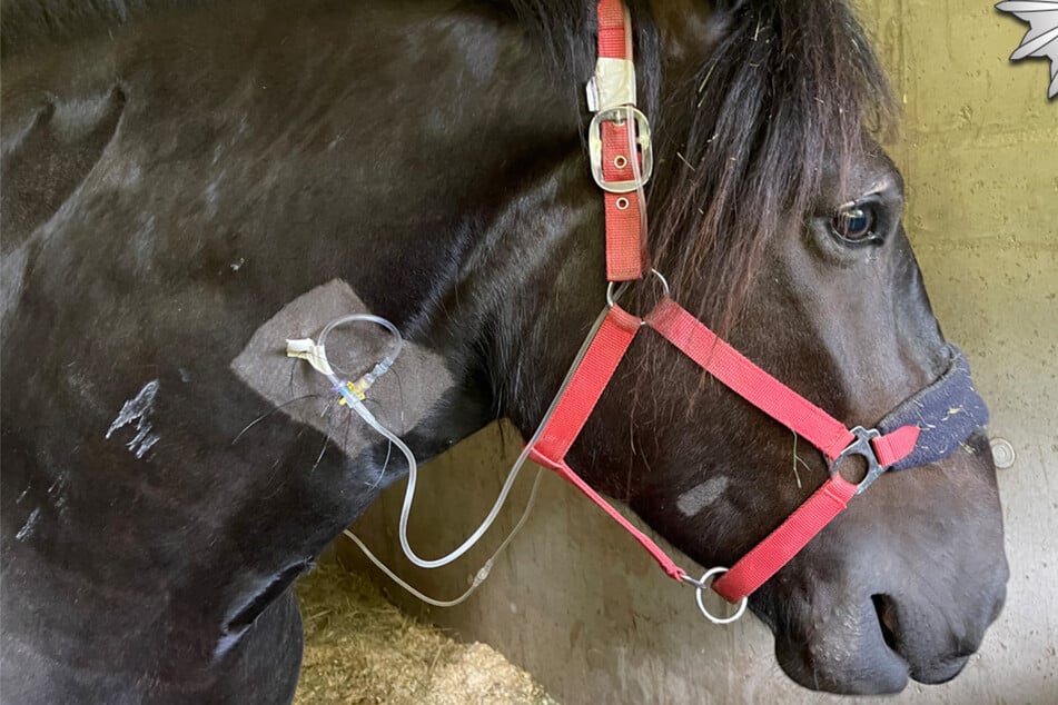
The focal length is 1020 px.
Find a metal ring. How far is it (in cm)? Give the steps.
Location: (625, 285)
Opposite edges: (606, 296), (666, 280)
Apparent span = sqrt((666 - 606)^2 + (296 - 280)^2) = 62 px
True span: about 4.2 cm
Distance = focal length * true span / apparent span = 1020 * 4.2 / 62 = 69.1 cm
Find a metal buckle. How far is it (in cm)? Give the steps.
Location: (640, 141)
Opposite edges: (616, 107), (624, 192)
Apparent span = sqrt((624 - 616)^2 + (192 - 107)^2) = 85 px
True span: about 5.7 cm
Distance = focal length * true span / apparent span = 1020 * 5.7 / 85 = 68.4 cm
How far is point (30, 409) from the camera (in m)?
0.708
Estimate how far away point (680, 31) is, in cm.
68.7
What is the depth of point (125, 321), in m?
0.697
